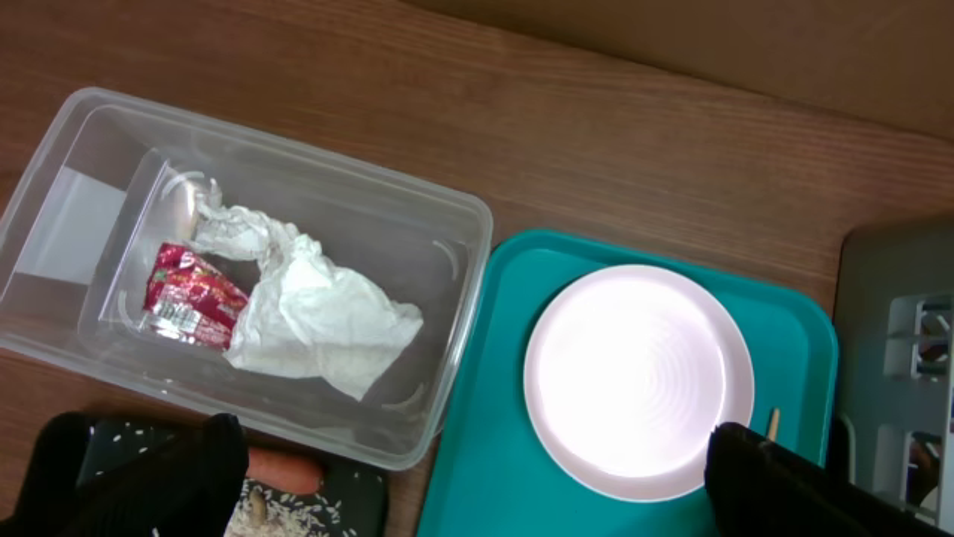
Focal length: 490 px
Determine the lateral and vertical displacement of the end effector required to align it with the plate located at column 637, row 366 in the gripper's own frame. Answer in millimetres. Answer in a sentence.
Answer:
To line the gripper up with the plate located at column 637, row 366 in its own frame, it should move 133 millimeters right and 180 millimeters down.
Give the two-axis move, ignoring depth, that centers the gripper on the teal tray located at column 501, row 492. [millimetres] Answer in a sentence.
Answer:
For the TCP to aim directly at the teal tray located at column 501, row 492, the required in-plane correction is 19 millimeters right and 264 millimeters down.
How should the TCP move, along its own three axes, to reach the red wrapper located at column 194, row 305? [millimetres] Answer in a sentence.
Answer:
The fingertips will meet the red wrapper located at column 194, row 305 after a gripper-frame move of 224 millimeters left, 120 millimeters down and 258 millimeters forward.
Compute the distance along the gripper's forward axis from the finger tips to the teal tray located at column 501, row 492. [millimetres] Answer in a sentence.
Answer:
In the pointing direction, the distance still to close between the jaws and the teal tray located at column 501, row 492 is 202 millimeters.
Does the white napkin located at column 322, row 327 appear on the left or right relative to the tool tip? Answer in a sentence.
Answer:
The lateral correction needed for the white napkin located at column 322, row 327 is to the left.
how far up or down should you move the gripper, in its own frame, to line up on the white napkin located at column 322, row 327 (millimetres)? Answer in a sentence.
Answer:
The TCP, moving up or down in the tool frame to center on the white napkin located at column 322, row 327, needs to go 134 millimeters down.
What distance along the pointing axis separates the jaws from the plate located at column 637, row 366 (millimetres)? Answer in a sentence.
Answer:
Ignoring sideways offset, the plate located at column 637, row 366 is ahead of the fingertips along the tool axis by 259 millimeters.
